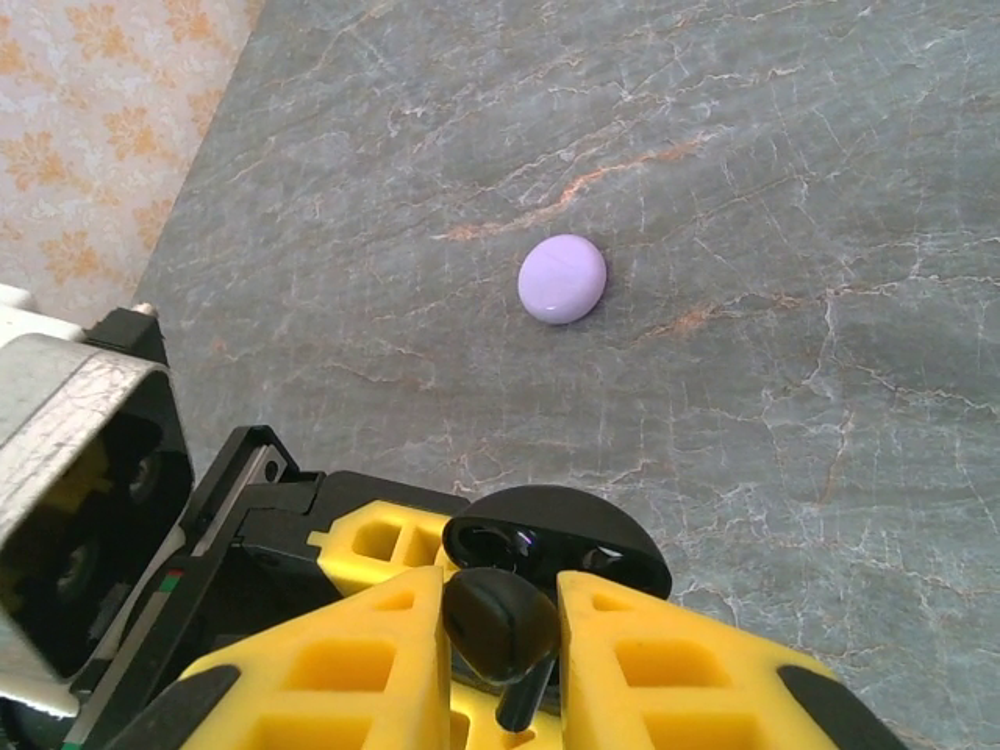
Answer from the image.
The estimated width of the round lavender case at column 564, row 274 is 5 cm.
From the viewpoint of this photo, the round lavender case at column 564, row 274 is 32 cm away.
